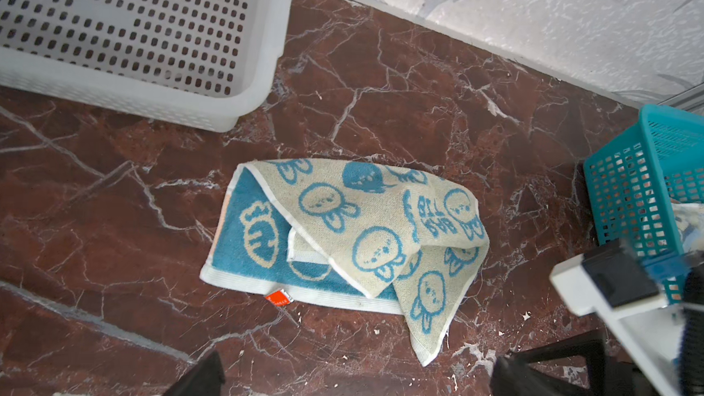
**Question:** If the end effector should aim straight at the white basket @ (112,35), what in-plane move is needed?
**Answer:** Correction is 24.0cm left and 11.5cm up.

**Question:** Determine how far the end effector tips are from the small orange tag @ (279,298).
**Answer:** Around 19.3cm, I'd say.

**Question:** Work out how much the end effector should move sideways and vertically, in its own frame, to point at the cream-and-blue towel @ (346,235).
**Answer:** Move 0.5cm left and 4.7cm down.

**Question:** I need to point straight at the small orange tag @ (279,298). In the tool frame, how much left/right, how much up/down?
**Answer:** Move the gripper 7.2cm left and 10.1cm down.

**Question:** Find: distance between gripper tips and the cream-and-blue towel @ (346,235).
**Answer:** Approximately 17.7cm.

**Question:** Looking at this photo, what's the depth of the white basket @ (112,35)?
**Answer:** The white basket @ (112,35) sits about 27.6cm away.

